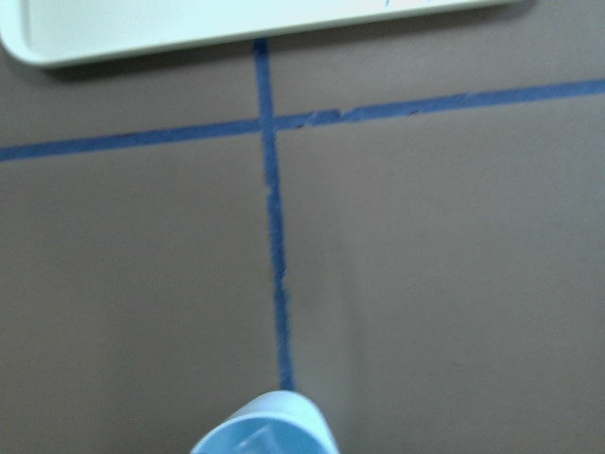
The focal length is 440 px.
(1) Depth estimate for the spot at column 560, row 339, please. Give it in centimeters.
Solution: 27.0 cm
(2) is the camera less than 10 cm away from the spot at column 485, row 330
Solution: No
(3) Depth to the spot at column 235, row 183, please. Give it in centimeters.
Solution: 28.8 cm
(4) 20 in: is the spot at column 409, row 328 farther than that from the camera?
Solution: No
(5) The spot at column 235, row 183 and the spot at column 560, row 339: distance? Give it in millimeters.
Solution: 227 mm
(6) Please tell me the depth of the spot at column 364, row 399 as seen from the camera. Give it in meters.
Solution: 0.270 m
